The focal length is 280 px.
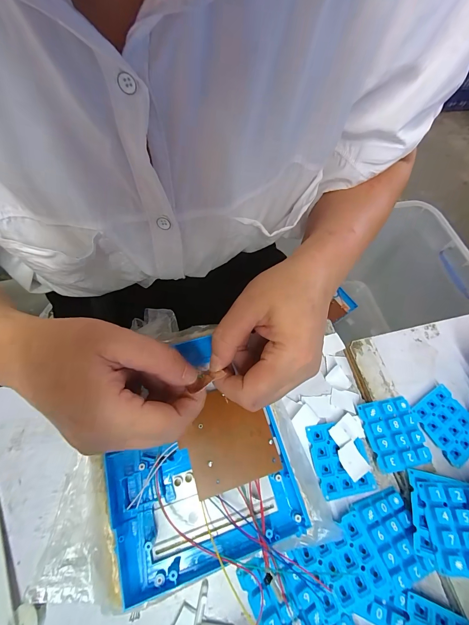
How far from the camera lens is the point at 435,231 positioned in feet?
3.098

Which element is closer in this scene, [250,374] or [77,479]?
[250,374]

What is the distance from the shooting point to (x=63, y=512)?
0.707 ft

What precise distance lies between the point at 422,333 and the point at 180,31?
0.340 m

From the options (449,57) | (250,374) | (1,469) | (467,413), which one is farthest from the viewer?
(467,413)

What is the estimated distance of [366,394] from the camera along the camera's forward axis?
0.285m

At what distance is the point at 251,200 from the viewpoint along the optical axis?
0.245 metres

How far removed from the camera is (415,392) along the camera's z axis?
28.3cm

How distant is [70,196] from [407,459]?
33.9cm

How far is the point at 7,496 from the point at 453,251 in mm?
1057

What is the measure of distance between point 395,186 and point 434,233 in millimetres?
831

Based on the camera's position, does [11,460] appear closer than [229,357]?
No

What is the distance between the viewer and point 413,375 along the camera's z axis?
0.293m

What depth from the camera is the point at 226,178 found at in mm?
210

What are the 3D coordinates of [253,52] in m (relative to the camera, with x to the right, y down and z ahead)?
(0.011, -0.151, 0.163)

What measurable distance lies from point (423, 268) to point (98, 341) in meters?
1.082

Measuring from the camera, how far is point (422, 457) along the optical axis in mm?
249

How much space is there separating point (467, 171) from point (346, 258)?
6.296 feet

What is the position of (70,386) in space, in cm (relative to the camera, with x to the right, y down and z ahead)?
(-9.0, 4.0, 15.2)

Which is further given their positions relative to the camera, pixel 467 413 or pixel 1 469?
pixel 467 413

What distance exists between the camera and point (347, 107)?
0.223 meters

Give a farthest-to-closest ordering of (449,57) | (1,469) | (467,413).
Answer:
(467,413) → (1,469) → (449,57)

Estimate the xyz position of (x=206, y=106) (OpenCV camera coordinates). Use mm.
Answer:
(-18, -132, 179)
